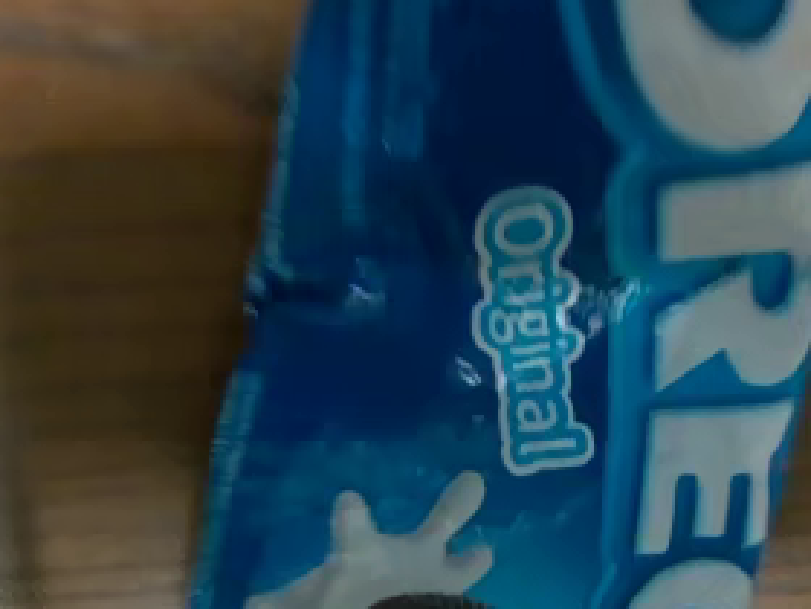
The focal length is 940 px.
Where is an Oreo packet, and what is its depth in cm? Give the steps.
Position in the image: (543, 265)
Opposite edges: (248, 351), (784, 460)
Span in the image = sqrt((784 - 248)^2 + (460 - 351)^2) = 547 px
Physical span ≈ 5.0 cm
Depth = focal length * physical span / span in the image = 940 * 5.0 / 547 = 8.6 cm
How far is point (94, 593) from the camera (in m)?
0.113
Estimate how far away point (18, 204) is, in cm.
10.6
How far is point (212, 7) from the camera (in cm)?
10.3
